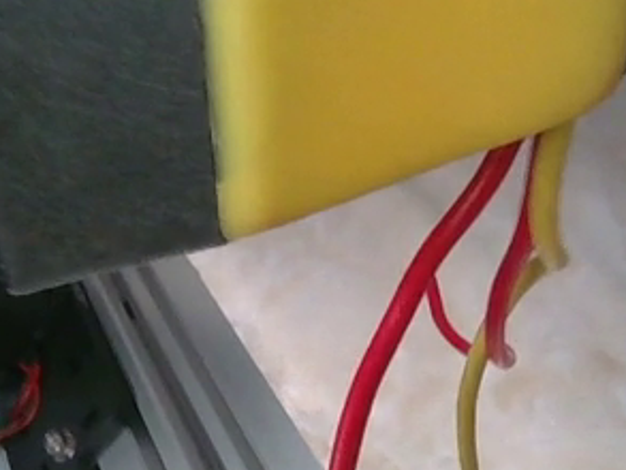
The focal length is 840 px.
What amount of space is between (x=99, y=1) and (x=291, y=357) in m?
0.249

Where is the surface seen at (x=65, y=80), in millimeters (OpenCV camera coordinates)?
(-22, -13, 75)

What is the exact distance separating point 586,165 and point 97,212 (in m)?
0.219

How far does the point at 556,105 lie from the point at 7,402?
0.372 m

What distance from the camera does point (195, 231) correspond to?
76 millimetres

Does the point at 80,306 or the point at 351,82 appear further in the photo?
the point at 80,306

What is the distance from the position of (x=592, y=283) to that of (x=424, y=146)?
191 millimetres

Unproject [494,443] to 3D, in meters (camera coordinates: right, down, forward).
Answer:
(0.054, 0.062, 0.245)

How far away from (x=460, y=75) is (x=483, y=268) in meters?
0.210

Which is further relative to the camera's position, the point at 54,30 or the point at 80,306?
the point at 80,306

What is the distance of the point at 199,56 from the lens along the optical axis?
6.8 cm

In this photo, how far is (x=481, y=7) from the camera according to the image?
71 mm

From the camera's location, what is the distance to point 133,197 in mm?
77

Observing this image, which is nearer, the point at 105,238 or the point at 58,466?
the point at 105,238

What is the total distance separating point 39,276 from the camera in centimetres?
8.7

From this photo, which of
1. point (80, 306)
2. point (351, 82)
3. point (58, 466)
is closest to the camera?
point (351, 82)

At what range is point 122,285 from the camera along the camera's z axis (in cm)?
40.9

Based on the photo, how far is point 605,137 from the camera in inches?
10.61

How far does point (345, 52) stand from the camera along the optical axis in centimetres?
6.9

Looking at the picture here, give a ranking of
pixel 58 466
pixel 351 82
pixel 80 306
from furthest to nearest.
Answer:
1. pixel 80 306
2. pixel 58 466
3. pixel 351 82

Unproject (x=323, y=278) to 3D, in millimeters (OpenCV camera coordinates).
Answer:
(4, 17, 319)

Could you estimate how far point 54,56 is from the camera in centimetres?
7.5

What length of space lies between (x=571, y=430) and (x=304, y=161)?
7.37 inches
